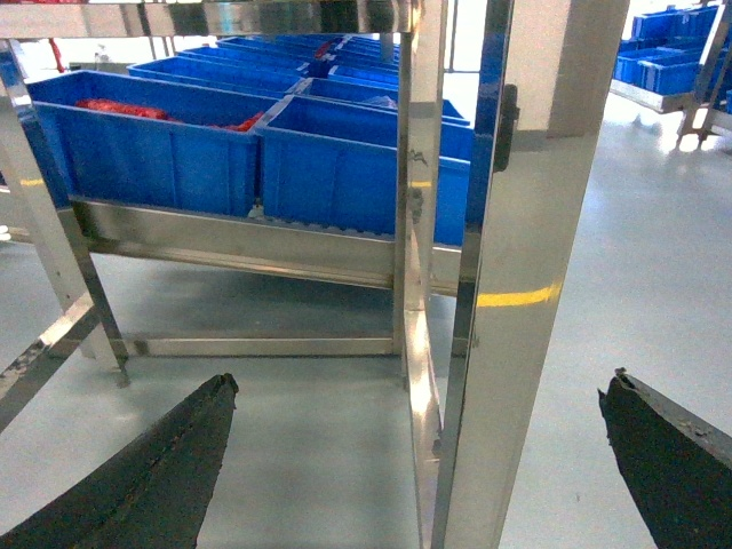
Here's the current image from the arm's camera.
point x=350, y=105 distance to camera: 1.102 m.
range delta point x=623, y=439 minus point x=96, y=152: -0.734 m.
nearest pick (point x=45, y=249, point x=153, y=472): Point x=153, y=472.
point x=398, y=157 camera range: 0.731 m.
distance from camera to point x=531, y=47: 0.154 m.
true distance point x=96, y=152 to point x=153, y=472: 0.924 m.
